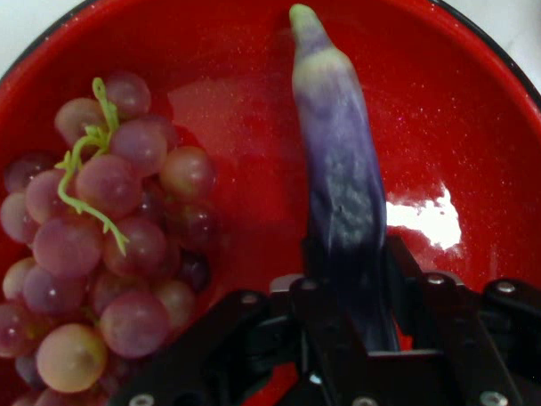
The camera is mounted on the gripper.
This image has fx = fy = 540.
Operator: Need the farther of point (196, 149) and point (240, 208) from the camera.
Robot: Point (240, 208)
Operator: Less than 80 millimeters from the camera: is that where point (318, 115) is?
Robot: No
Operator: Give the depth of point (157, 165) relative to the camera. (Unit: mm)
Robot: 191 millimeters
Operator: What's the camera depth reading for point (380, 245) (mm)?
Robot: 189 millimeters
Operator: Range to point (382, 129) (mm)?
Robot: 221 millimeters
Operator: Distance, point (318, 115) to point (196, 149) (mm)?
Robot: 47 millimeters
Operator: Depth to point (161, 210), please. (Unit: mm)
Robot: 195 millimeters
